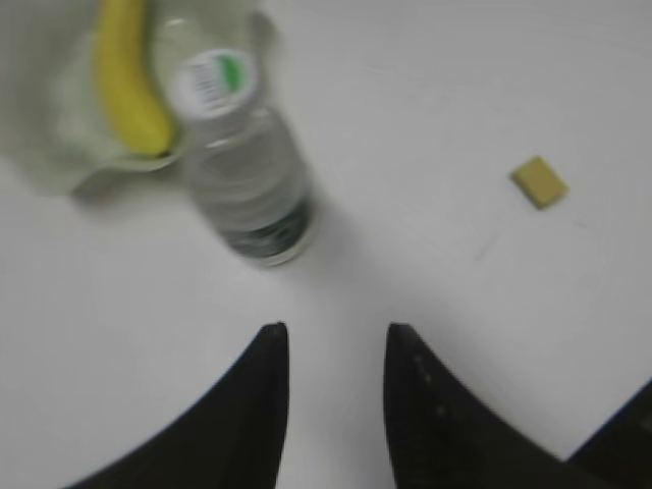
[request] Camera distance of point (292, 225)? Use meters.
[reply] The camera is 0.275 m from point (292, 225).
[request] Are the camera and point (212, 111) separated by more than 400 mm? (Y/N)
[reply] N
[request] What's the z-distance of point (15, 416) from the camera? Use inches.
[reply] Estimated at 12.6 in.
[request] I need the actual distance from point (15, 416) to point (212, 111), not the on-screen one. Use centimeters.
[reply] My estimate is 26.2 cm.
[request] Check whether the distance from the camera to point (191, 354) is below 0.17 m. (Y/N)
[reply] N
